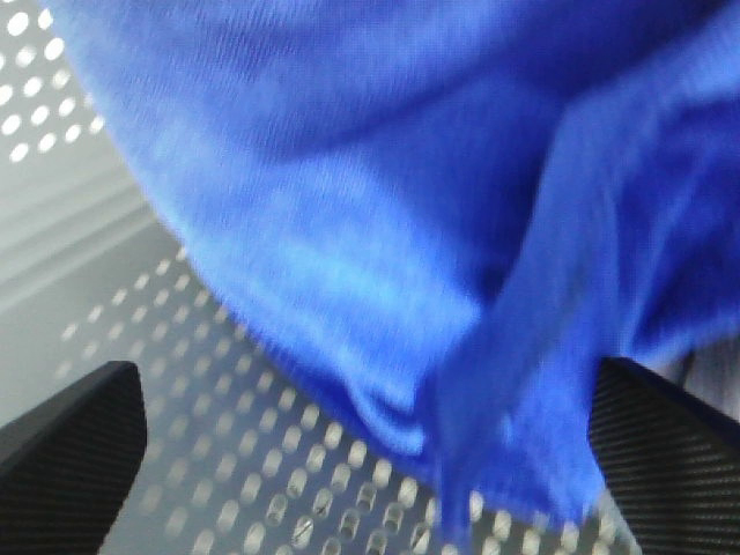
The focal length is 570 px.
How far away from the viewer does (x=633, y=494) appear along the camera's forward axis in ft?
0.349

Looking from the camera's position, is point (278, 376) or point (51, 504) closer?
point (51, 504)

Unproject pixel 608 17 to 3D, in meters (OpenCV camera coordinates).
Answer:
(0.051, -0.050, 0.123)

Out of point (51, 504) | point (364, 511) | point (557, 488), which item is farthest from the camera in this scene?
point (364, 511)

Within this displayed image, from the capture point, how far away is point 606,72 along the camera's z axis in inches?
5.08

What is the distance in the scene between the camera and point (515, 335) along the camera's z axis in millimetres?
137

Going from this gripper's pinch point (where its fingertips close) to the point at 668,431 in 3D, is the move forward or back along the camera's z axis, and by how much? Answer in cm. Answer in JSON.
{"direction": "back", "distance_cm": 2.6}

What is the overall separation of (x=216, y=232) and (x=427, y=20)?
0.299ft

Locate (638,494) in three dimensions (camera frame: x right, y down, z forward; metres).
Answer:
(0.049, 0.044, 0.104)

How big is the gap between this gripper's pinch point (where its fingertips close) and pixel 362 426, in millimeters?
79

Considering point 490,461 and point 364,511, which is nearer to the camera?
point 490,461

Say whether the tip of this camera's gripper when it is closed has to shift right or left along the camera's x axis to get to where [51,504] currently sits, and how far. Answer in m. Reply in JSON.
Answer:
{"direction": "left", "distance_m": 0.048}

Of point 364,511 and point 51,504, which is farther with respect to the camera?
point 364,511

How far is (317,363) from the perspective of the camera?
0.194 meters

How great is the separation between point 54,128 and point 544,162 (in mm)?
176

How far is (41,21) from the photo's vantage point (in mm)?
191

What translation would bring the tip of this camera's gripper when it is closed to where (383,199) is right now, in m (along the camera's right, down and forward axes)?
(0.004, -0.046, 0.032)

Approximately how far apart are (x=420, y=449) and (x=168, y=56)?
0.134 metres

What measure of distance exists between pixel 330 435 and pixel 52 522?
0.392 feet

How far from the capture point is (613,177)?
119mm

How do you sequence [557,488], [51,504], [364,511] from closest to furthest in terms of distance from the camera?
[51,504] < [557,488] < [364,511]

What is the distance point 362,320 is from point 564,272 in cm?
6.8

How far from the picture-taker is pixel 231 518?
17.7 centimetres

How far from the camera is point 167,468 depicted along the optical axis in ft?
0.605

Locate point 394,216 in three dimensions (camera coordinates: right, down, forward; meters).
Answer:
(0.007, -0.010, 0.154)

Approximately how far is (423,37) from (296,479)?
14.1 cm

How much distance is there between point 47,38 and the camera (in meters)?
0.195
